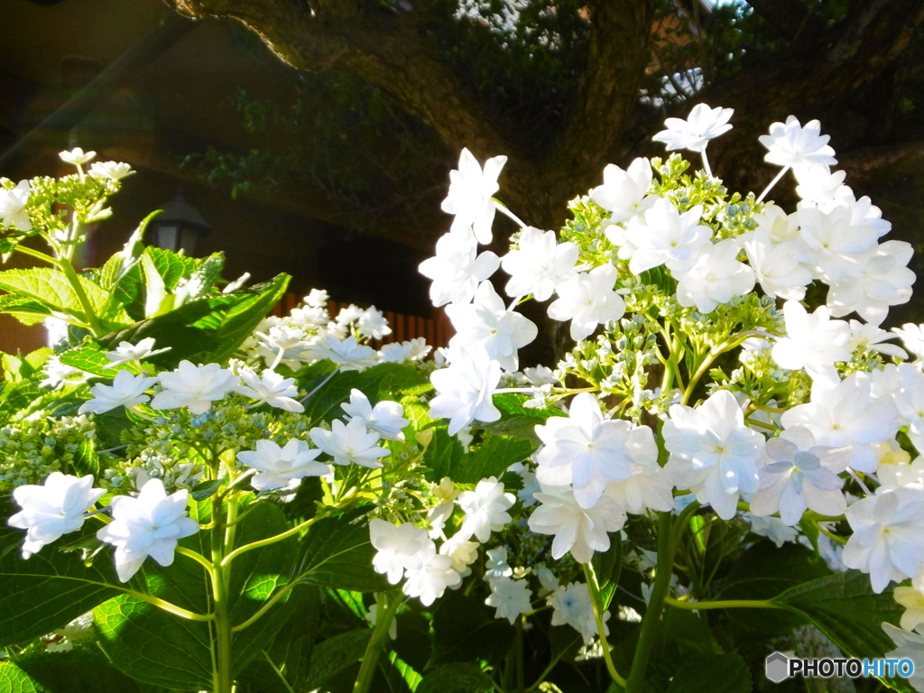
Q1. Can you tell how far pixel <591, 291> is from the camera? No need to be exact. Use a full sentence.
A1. Pixel <591, 291> appears at a camera distance of 0.53 meters.

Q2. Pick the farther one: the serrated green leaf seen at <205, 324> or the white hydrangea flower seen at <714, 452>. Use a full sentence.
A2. Seen from the camera, of the serrated green leaf seen at <205, 324> and the white hydrangea flower seen at <714, 452> the further one is the serrated green leaf.

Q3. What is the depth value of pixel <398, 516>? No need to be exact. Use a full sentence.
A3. The depth of pixel <398, 516> is 0.58 meters.

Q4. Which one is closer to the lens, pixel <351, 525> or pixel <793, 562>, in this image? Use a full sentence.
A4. Depth-wise, of pixel <351, 525> and pixel <793, 562>, the nearer is pixel <351, 525>.

